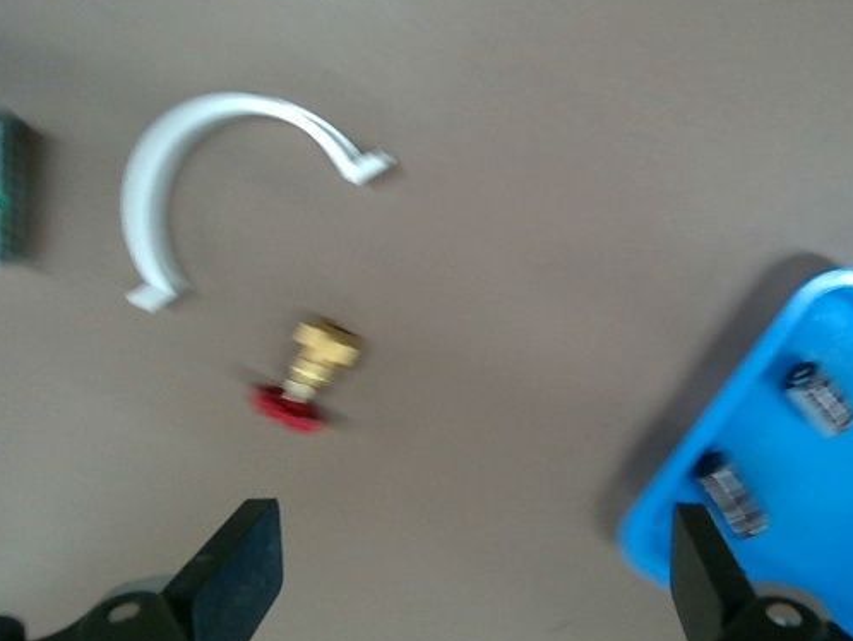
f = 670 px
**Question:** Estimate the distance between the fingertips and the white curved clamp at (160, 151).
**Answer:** 380 mm

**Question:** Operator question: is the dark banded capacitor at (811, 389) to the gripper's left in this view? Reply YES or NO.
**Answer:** NO

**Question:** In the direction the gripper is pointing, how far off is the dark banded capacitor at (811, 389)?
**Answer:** 283 mm

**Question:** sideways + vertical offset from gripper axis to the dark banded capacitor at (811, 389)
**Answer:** right 209 mm, down 33 mm

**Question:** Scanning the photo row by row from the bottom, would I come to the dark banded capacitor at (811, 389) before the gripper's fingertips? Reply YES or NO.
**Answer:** NO

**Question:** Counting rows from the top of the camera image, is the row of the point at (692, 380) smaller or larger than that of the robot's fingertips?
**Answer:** smaller

